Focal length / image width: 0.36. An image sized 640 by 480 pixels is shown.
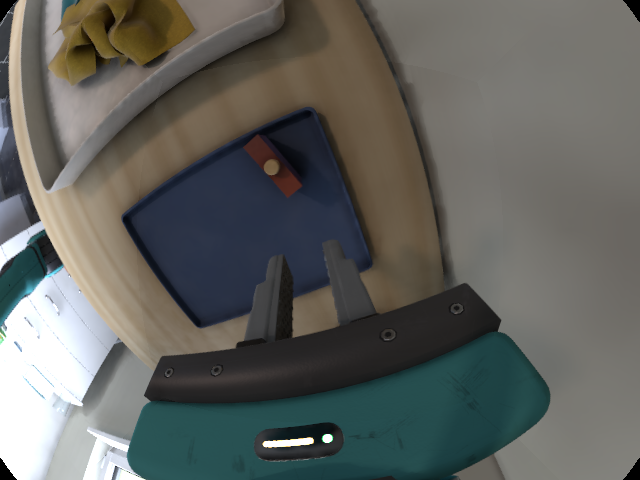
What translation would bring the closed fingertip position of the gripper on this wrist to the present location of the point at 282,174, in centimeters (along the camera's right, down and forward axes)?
(-2.2, -6.7, 3.0)

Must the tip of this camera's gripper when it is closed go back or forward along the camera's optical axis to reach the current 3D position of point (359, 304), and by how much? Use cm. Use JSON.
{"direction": "back", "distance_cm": 6.5}

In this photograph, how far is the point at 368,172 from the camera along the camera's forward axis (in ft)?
0.769

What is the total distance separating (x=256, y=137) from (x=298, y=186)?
0.174 ft

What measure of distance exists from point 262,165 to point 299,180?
0.116 feet

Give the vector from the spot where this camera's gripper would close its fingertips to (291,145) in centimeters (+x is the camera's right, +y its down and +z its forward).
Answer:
(-1.9, -10.5, 6.1)

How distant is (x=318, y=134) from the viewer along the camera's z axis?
0.210 m

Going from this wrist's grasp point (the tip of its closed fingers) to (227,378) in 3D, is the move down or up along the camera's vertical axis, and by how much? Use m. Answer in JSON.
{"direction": "down", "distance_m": 0.025}

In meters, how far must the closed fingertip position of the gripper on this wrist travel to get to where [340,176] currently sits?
0.106

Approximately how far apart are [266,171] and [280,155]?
0.040 m

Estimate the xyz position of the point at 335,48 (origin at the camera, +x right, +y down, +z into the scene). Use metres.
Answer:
(0.015, -0.190, 0.177)

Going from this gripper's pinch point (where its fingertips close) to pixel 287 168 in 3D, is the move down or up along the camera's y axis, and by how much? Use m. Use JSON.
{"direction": "up", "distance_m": 0.071}

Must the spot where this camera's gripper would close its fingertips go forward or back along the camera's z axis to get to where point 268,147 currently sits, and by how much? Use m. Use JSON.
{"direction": "forward", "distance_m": 0.020}

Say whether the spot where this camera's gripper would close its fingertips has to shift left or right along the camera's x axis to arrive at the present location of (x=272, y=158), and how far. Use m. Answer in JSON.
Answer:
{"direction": "left", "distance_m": 0.030}

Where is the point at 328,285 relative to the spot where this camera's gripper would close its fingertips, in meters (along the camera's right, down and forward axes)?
(0.018, 0.040, 0.121)

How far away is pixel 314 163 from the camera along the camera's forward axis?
22.2cm

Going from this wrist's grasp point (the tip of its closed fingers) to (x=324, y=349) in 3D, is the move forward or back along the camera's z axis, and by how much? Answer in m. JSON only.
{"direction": "back", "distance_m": 0.095}

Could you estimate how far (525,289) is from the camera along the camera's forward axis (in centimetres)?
14.3

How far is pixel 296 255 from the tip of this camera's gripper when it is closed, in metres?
0.112

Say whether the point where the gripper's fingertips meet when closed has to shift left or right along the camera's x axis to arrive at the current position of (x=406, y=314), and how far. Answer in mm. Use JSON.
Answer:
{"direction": "right", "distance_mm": 33}
